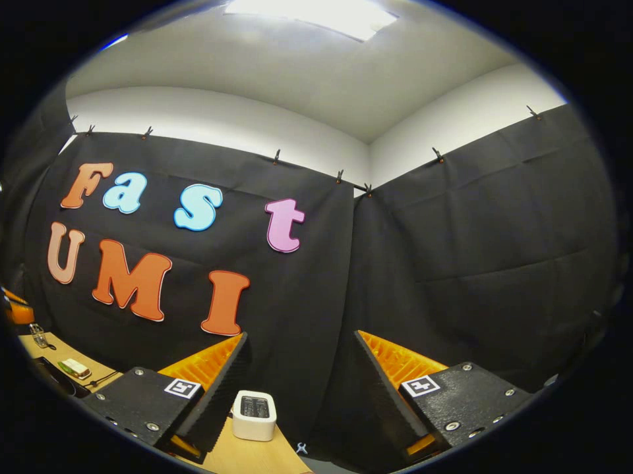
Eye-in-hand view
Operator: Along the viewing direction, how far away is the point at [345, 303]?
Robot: 91.9 cm.
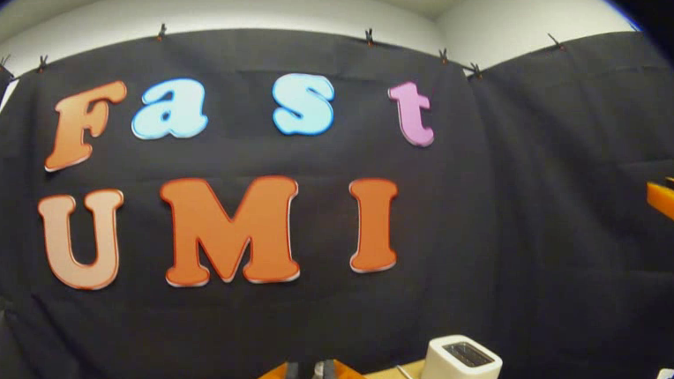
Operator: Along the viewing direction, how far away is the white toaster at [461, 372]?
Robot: 43.1 cm.
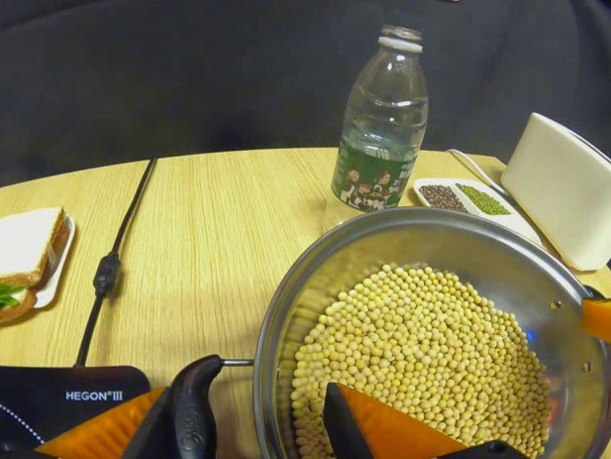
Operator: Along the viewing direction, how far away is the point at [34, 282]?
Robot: 10.2 cm.
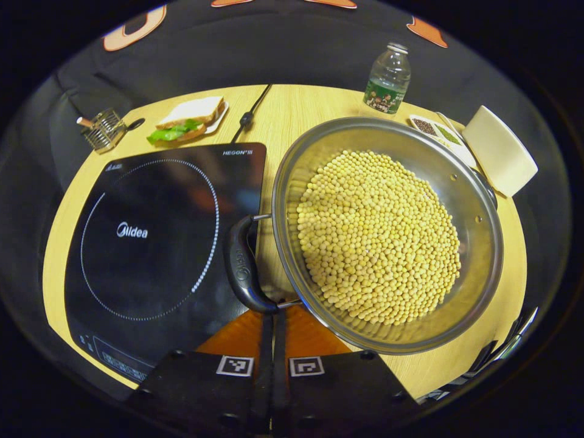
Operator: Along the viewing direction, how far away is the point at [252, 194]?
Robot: 17.1 cm.
